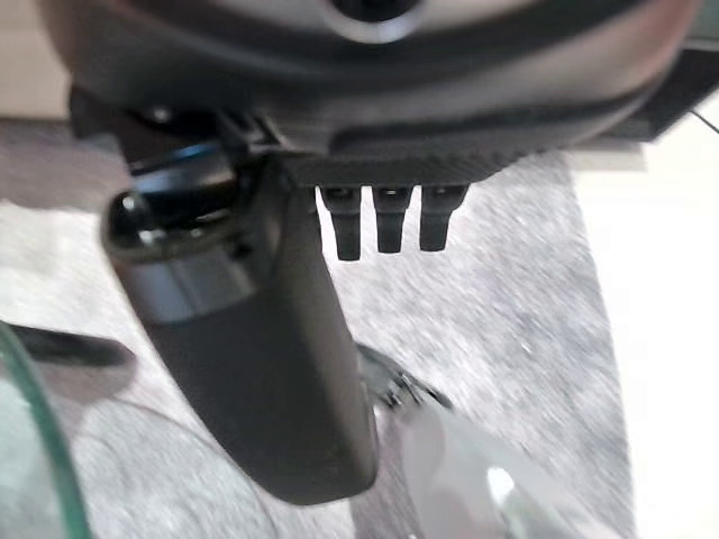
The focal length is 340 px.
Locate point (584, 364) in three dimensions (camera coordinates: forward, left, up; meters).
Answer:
(0.509, -0.340, -0.129)

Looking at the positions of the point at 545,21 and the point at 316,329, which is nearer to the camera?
the point at 545,21

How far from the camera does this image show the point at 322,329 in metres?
0.07

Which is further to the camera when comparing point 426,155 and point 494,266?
point 494,266

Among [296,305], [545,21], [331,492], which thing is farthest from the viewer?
[331,492]

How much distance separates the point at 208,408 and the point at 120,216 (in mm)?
39

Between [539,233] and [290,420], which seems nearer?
[290,420]

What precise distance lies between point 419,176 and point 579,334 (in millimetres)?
556

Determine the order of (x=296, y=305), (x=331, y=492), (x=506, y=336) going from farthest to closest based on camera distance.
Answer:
(x=506, y=336)
(x=331, y=492)
(x=296, y=305)

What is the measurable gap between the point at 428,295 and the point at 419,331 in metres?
0.06

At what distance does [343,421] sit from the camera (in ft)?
0.27

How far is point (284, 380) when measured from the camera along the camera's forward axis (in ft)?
0.22

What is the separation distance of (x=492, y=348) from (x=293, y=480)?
473mm

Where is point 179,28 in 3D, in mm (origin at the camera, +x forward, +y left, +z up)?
(38, 20, 28)

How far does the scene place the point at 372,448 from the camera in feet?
0.33

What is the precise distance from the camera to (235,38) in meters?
0.04

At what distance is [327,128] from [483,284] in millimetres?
512

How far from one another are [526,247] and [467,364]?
20.9cm

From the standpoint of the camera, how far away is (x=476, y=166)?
72mm

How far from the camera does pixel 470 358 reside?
500 millimetres

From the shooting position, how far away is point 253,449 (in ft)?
0.25

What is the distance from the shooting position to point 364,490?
100mm

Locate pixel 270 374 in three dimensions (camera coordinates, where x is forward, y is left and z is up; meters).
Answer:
(0.066, 0.017, -0.019)
